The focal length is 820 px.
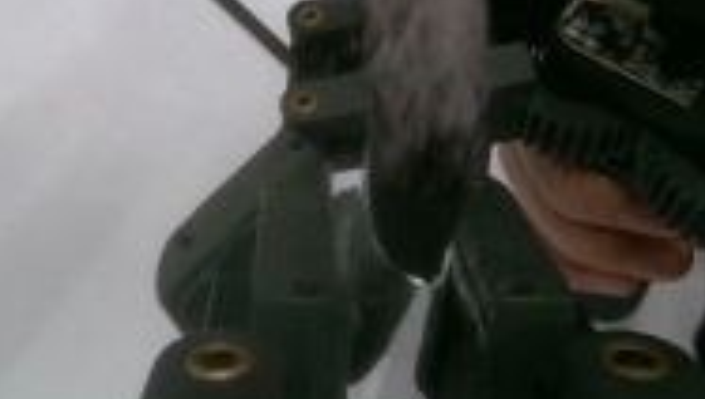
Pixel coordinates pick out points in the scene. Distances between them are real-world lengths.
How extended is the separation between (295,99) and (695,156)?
7.7 centimetres

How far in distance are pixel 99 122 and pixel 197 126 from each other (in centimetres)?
3.5

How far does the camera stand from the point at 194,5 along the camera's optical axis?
1.105 feet

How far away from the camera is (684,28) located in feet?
0.53

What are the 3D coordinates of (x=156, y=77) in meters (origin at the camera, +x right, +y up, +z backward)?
(-0.074, 0.046, -0.305)

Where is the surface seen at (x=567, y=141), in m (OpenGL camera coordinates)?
(0.043, 0.012, -0.166)

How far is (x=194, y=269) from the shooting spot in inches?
5.87

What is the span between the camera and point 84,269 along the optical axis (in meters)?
0.24

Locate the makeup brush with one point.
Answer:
[416, 88]

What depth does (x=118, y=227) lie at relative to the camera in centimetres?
25.8

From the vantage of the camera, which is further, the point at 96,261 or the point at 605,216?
the point at 96,261

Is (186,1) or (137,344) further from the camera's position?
(186,1)

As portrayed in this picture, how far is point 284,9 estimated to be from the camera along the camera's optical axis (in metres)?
0.35

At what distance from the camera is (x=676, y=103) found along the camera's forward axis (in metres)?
0.15

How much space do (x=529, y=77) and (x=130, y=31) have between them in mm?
200

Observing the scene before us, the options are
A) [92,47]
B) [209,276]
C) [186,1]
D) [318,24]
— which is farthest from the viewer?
[186,1]

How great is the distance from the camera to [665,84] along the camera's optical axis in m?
0.15
